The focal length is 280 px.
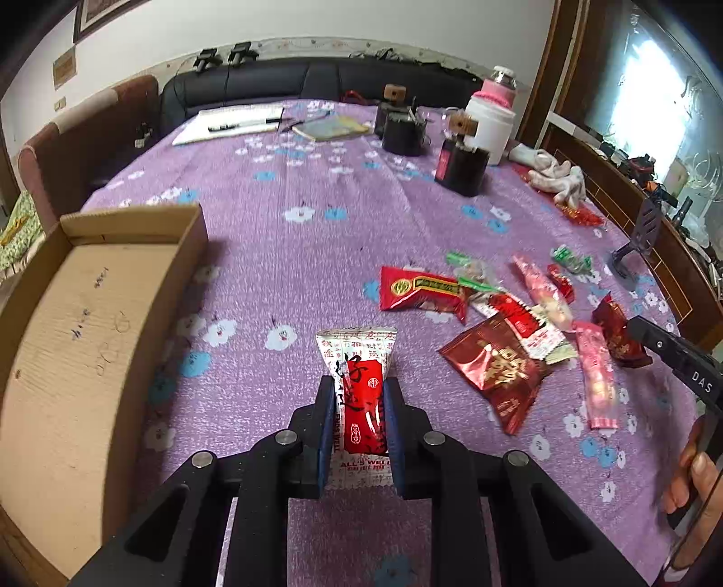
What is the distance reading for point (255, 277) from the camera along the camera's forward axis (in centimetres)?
18.2

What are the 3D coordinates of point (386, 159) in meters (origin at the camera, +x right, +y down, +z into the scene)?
(0.038, -0.197, 0.321)

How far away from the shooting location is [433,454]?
70mm

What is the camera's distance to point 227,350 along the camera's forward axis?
14.8cm

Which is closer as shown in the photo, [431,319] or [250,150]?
[431,319]

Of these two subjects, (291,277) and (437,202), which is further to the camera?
(437,202)

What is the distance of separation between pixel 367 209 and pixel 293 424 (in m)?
0.205

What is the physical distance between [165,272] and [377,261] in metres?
0.146

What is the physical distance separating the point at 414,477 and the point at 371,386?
52mm

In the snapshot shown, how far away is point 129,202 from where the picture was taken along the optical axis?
0.723 feet

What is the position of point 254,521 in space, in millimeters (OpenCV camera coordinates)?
(-23, 46, 45)

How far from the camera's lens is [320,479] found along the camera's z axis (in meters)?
0.066

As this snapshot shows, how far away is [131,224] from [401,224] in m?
0.240

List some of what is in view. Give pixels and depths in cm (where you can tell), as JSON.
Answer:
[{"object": "dark sofa", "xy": [316, 81], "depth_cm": 95.9}, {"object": "dark red shiny packet", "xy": [497, 366], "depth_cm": 14.1}, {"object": "big round table", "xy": [294, 252], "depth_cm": 20.0}, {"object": "red label", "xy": [359, 384], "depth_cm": 11.5}, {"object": "brown chair", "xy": [76, 135]}]

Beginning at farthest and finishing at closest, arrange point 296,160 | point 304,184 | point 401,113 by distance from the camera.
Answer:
point 401,113 → point 296,160 → point 304,184

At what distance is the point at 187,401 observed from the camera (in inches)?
4.96

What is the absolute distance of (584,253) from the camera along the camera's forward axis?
25.4 centimetres

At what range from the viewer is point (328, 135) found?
13.81 inches
